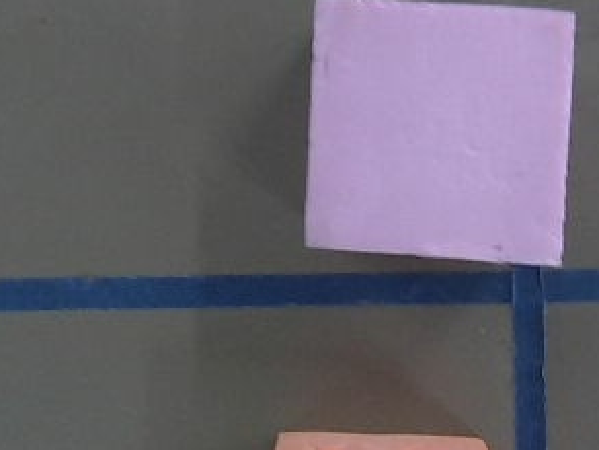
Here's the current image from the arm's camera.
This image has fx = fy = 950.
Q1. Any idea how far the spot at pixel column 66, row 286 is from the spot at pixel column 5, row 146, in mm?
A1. Around 46 mm.

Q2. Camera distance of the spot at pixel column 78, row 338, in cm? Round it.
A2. Maybe 30 cm.

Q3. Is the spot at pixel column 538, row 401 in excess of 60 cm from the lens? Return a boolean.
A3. False

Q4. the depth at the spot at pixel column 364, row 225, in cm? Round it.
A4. 23 cm from the camera.

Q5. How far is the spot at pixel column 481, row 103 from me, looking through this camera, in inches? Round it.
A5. Estimated at 9 in.

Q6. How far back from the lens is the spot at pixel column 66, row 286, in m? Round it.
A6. Somewhere near 0.30 m.

